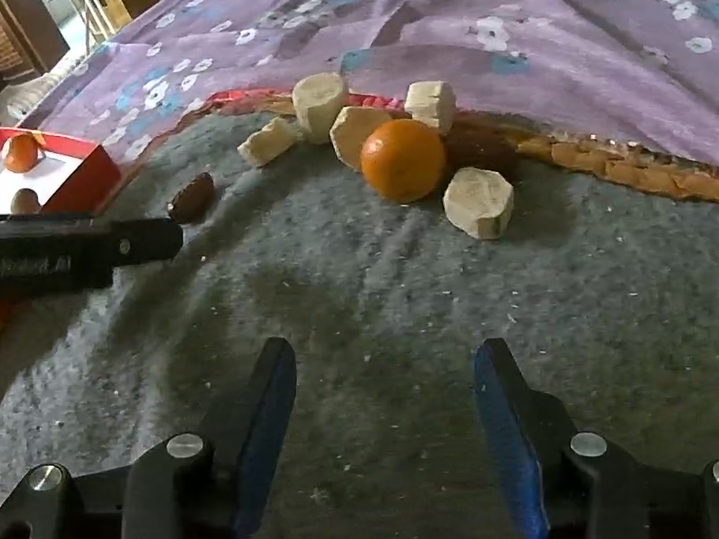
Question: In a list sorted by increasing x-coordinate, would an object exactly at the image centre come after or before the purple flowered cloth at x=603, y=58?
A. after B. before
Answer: B. before

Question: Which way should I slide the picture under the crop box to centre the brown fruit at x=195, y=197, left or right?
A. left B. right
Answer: B. right

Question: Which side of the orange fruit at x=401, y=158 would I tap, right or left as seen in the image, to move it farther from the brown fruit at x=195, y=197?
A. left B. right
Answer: A. left

